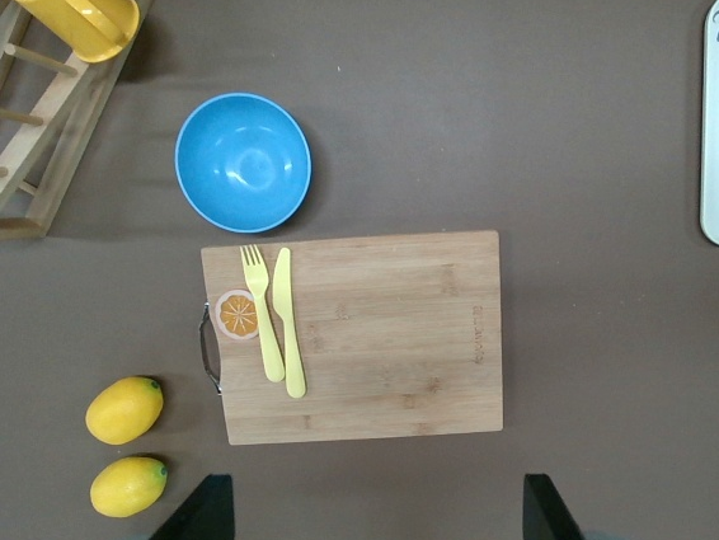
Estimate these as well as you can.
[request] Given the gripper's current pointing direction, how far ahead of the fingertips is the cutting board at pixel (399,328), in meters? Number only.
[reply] 0.394
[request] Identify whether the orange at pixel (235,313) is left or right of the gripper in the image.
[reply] left
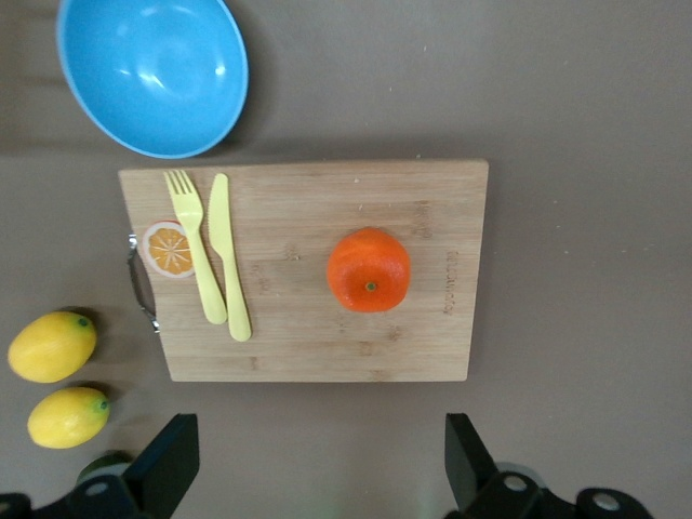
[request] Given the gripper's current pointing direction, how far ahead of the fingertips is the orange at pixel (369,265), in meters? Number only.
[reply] 0.182
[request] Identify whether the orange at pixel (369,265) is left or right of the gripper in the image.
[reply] right
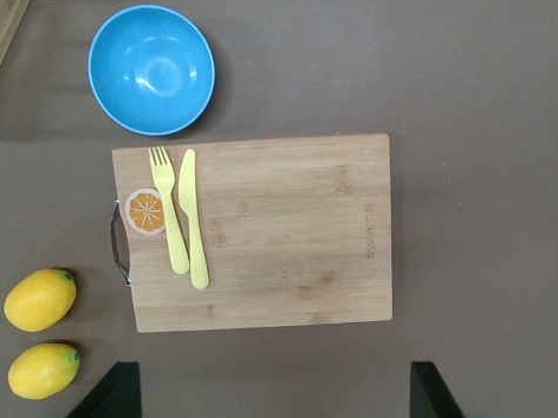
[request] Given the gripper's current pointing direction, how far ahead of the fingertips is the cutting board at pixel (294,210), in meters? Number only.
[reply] 0.392
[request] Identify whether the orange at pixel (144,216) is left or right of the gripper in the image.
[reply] left
